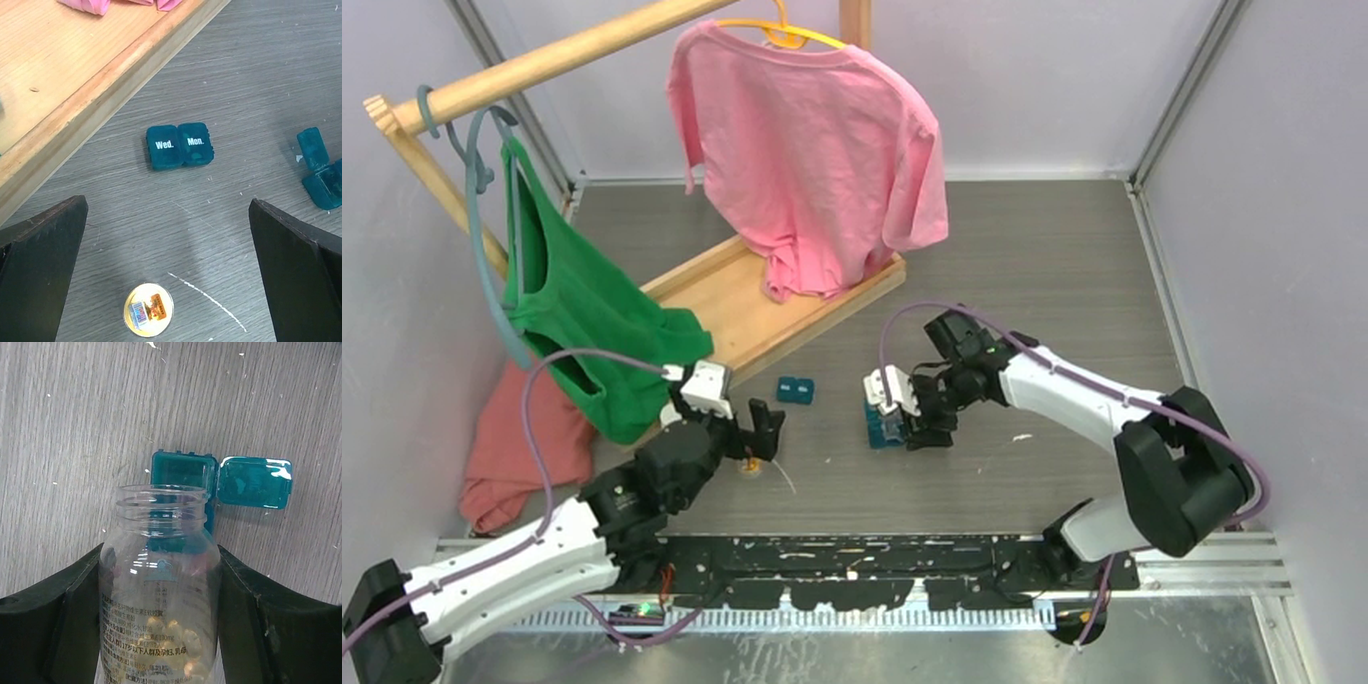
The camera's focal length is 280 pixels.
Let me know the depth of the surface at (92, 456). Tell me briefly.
I'd say 7.2 inches.
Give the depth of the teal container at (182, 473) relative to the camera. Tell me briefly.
It's about 6.5 inches away.
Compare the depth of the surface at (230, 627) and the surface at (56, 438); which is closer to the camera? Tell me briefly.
The surface at (230, 627), I think.
